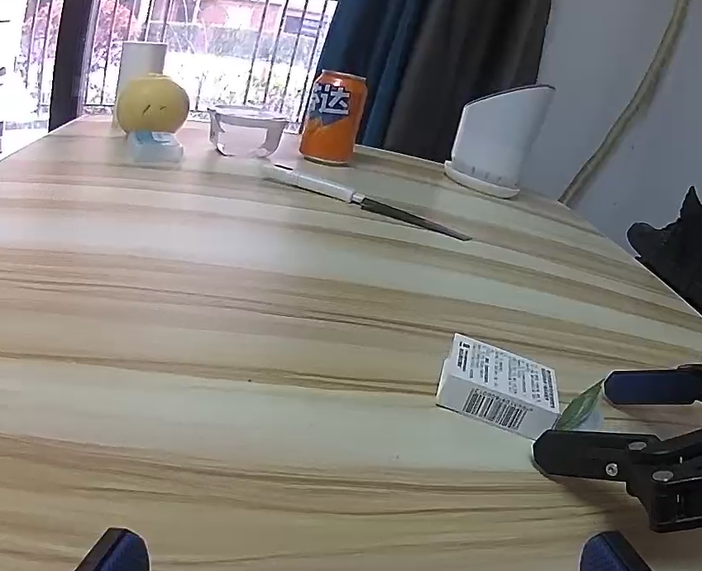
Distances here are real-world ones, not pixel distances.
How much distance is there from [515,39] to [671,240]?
0.80m

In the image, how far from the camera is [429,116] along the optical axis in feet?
4.25

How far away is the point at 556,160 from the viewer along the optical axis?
5.003 feet

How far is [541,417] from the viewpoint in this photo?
0.673 feet

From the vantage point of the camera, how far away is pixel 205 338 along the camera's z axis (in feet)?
0.73

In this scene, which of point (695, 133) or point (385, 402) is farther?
point (695, 133)

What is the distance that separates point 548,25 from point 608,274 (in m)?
1.16

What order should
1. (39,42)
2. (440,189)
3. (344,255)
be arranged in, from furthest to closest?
(39,42) → (440,189) → (344,255)

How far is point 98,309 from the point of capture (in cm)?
22.4

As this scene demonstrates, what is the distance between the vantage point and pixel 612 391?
253 millimetres

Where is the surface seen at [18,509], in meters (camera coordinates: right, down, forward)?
(-0.101, 0.061, 0.118)

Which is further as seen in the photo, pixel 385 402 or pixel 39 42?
pixel 39 42

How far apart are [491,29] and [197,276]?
1335 mm

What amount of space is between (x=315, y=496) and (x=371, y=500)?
1.9 centimetres

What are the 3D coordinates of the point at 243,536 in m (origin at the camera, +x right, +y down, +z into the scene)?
(-0.032, 0.072, 0.133)

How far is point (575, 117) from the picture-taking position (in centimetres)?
145.8

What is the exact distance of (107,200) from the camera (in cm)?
35.7

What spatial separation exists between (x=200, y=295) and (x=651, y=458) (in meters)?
0.22

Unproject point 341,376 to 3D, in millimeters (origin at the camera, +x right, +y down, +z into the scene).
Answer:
(-4, 39, 220)

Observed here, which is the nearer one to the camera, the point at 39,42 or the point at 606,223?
the point at 606,223

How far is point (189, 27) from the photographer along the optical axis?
8.681 ft

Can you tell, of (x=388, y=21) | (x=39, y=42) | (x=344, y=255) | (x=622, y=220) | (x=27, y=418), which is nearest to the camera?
(x=27, y=418)

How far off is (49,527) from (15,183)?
35.7cm
